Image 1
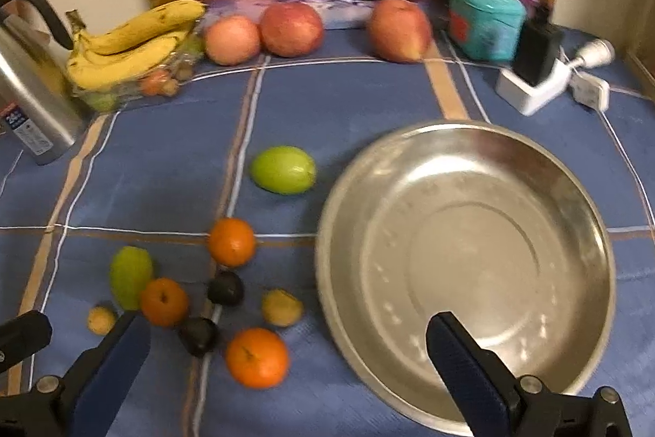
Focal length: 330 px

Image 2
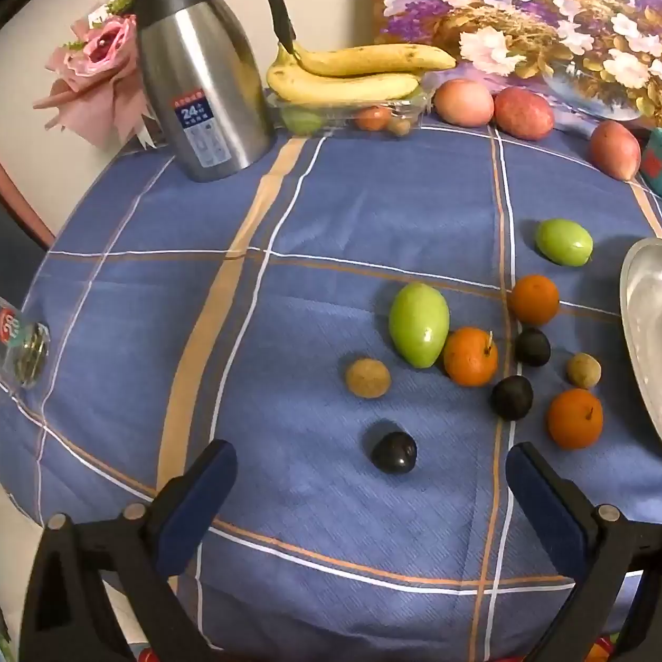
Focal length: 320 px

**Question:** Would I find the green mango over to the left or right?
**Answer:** Right

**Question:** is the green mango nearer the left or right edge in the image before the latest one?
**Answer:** Left

